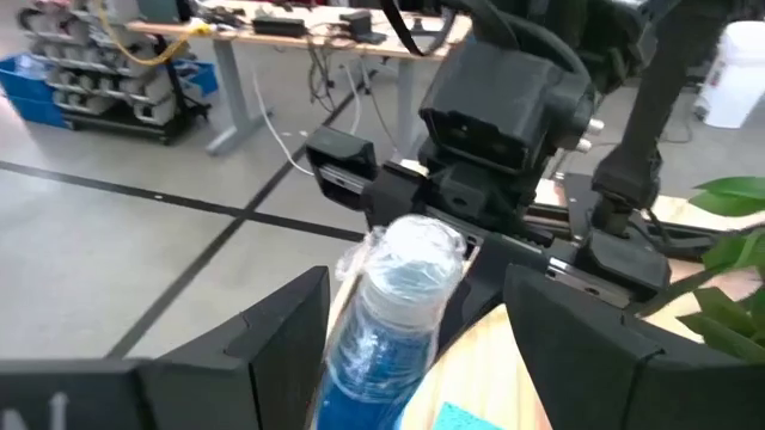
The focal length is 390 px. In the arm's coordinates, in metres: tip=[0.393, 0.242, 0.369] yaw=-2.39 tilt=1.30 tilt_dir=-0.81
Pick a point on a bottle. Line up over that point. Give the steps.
Bottle: pixel (380, 354)
Spot straight below the gripper: (420, 380)
Offset right in the picture ≈ -0.013 m
Offset up in the picture ≈ 0.004 m
Picture right, in the arm's axes = (cos(yaw), sin(yaw)) = (cos(-2.39), sin(-2.39)) = (-0.731, -0.683)
Picture up, in the arm's axes = (-sin(yaw), cos(yaw)) = (0.683, -0.731)
Move = offset right × picture right + offset up × picture up = -0.013 × (-0.731, -0.683) + 0.004 × (0.683, -0.731) = (0.012, 0.006) m
New position = tip + move = (0.393, 0.242) + (0.012, 0.006) = (0.405, 0.248) m
Distance to move = √(0.012² + 0.006²) = 0.013 m
Lined up already (within 0.02 m)? 0.013 < 0.02, so yes
